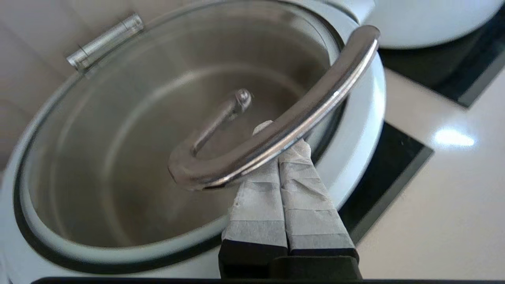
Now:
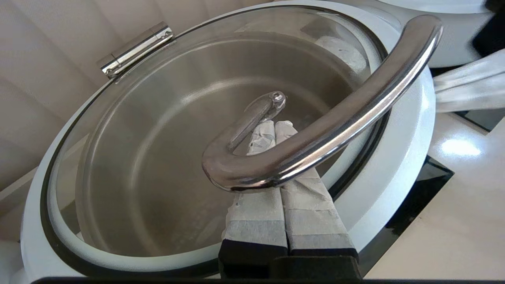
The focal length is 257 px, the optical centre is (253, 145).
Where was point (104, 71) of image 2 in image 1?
[71, 62]
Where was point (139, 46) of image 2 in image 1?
[106, 36]
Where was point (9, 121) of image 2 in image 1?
out of view
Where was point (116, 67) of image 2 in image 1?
[84, 59]
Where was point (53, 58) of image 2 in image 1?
[17, 50]
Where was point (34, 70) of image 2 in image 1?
out of view
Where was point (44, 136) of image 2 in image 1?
[14, 134]
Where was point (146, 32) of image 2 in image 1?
[114, 21]
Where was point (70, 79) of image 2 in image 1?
[38, 73]
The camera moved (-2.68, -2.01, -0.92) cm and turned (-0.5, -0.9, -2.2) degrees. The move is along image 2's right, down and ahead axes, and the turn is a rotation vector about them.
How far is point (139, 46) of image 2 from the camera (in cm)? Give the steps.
Same point in image 1: (106, 36)
Lens distortion: small
Without the rotation = (106, 36) rotated by (0.5, 0.9, 2.2) degrees = (115, 29)
Shift in x = 115 - 139 = -24 px
Pixels from centre = 115 - 253 = -138 px
Depth = (focal length · move right - pixels from centre · move ahead) / shift = (257 · (-2.68) - (-138) · (-0.92)) / (-24) = (-688.76 - 126.96) / (-24) = -815.72 / (-24) = 34.0 cm
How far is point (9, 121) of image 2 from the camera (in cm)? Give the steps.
Same point in image 1: out of view, so can't triangulate
Estimated depth ≈ 36.7 cm
